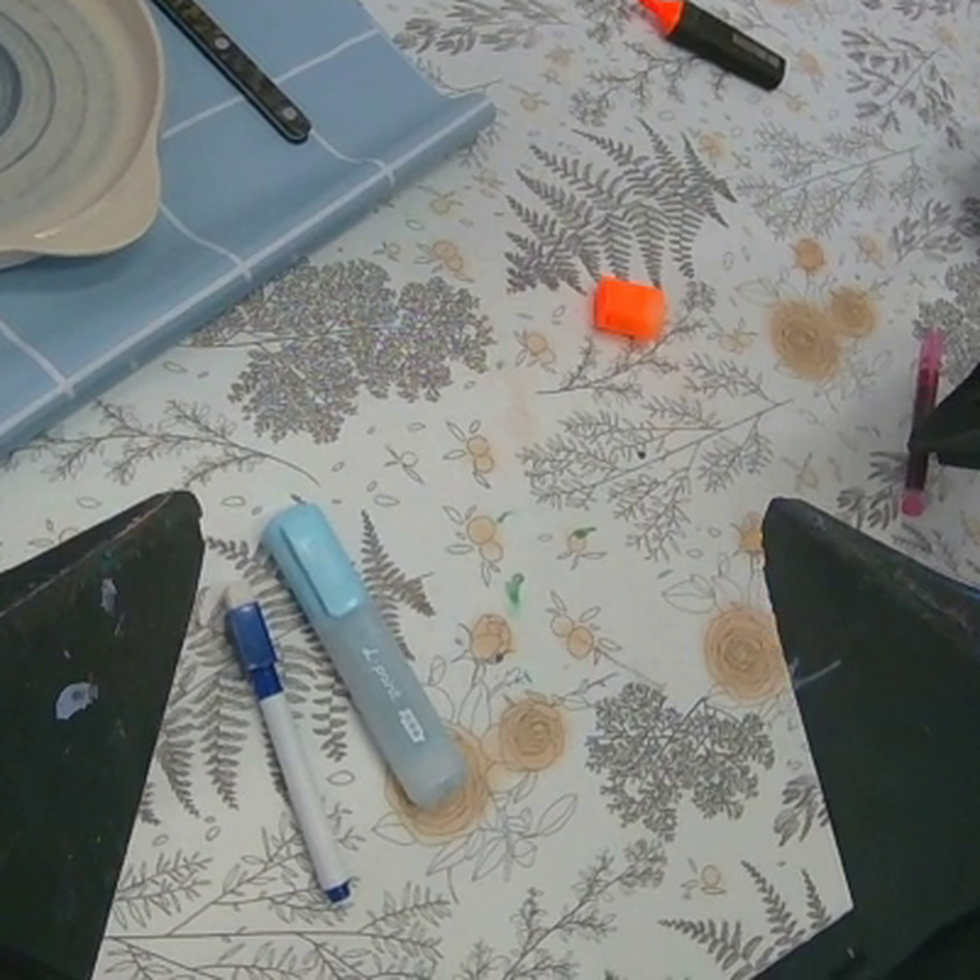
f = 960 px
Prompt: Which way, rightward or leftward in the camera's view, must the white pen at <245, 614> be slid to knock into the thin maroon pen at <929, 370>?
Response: rightward

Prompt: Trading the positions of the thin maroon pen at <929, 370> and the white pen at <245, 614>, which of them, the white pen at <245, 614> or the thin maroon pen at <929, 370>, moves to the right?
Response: the white pen

